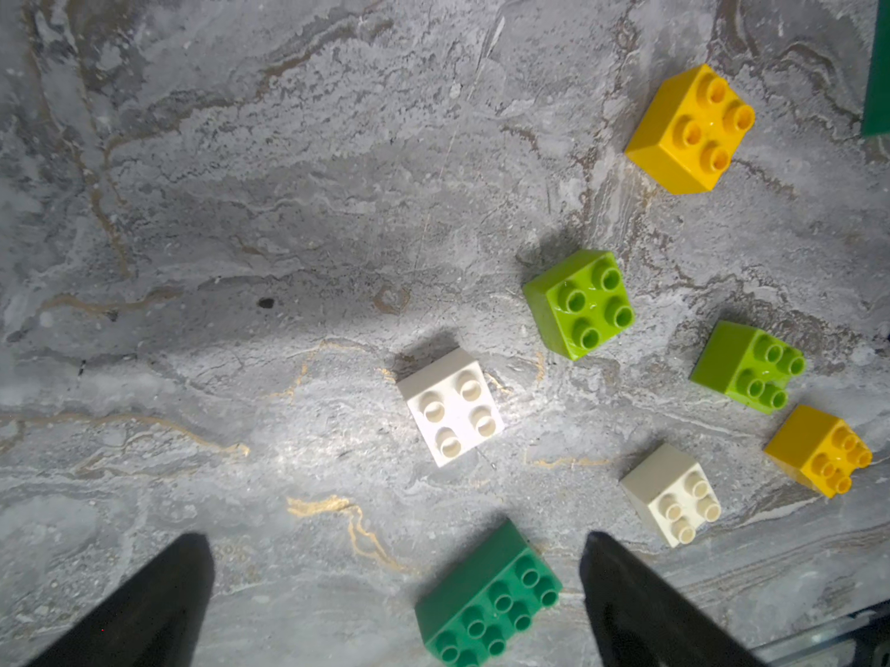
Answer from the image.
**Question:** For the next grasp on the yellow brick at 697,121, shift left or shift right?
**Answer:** Right

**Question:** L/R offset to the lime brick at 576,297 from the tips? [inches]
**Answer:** 2.7 inches to the right

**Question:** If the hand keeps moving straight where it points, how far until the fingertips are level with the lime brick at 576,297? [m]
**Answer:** 0.084 meters

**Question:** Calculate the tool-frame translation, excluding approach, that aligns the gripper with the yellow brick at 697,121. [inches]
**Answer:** 4.4 inches to the right, 3.5 inches up

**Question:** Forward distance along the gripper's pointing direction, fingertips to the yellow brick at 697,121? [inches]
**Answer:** 4.2 inches

